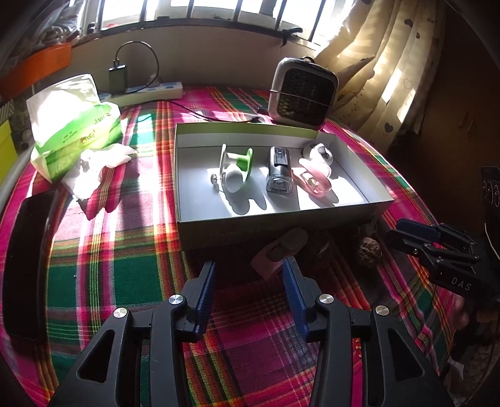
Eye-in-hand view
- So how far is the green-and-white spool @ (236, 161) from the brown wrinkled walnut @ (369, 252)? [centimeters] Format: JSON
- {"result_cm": 15.2}
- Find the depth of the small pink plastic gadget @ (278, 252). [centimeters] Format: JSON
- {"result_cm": 13.3}
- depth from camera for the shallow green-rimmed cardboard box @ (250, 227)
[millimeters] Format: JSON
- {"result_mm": 135}
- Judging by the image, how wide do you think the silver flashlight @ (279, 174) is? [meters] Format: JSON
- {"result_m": 0.023}
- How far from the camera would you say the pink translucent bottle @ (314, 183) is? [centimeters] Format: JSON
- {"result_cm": 20.1}
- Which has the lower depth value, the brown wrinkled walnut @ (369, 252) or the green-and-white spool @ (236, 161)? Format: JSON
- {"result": "brown wrinkled walnut"}
